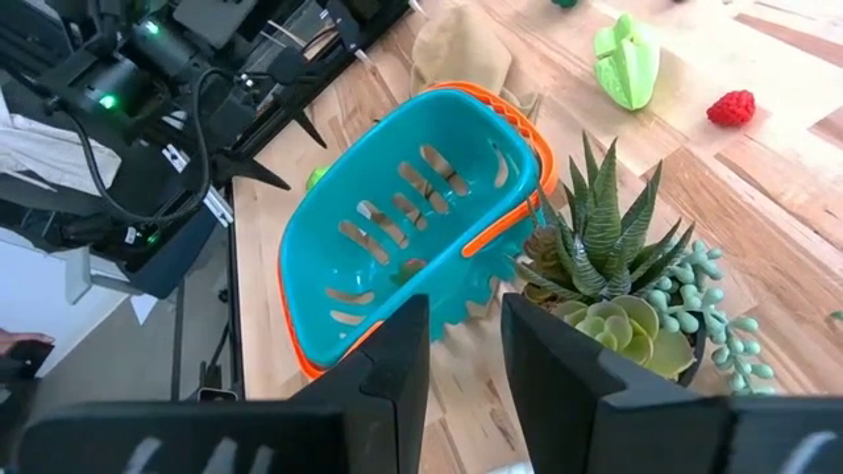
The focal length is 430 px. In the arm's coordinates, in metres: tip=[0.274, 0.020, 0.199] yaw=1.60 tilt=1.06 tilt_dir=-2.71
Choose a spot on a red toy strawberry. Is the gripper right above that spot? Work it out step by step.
Red toy strawberry: at (730, 112)
Where the gripper would land: (647, 425)
Gap right in the image ≈ 0.106 m
Gap up in the image ≈ 0.187 m
Image right, in the arm's axes = (cos(yaw), sin(yaw)) = (cos(1.60), sin(1.60)) = (-0.029, 1.000)
Image up, in the arm's axes = (-sin(yaw), cos(yaw)) = (-1.000, -0.029)
Move = gap right × image right + gap up × image up = 0.106 × (-0.029, 1.000) + 0.187 × (-1.000, -0.029) = (-0.190, 0.101) m
Goal = tip + move = (0.274, 0.020) + (-0.190, 0.101) = (0.084, 0.121) m
Length of the move = √((-0.190)² + 0.101²) = 0.215 m
Lined up (within 0.02 m)? 0.215 ≥ 0.02, so no
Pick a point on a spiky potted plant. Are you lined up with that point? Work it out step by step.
Spiky potted plant: at (619, 285)
Where the gripper would land: (647, 425)
Gap right in the image ≈ 0.018 m, ignoring height (the point only appears left of the landing spot because of the viewpoint)
Gap up in the image ≈ 0.053 m
Image right, in the arm's axes = (cos(yaw), sin(yaw)) = (cos(1.60), sin(1.60)) = (-0.029, 1.000)
Image up, in the arm's axes = (-sin(yaw), cos(yaw)) = (-1.000, -0.029)
Move = gap right × image right + gap up × image up = 0.018 × (-0.029, 1.000) + 0.053 × (-1.000, -0.029) = (-0.054, 0.016) m
Goal = tip + move = (0.274, 0.020) + (-0.054, 0.016) = (0.220, 0.036) m
Length of the move = √((-0.054)² + 0.016²) = 0.056 m
Lined up (within 0.02 m)? 0.056 ≥ 0.02, so no
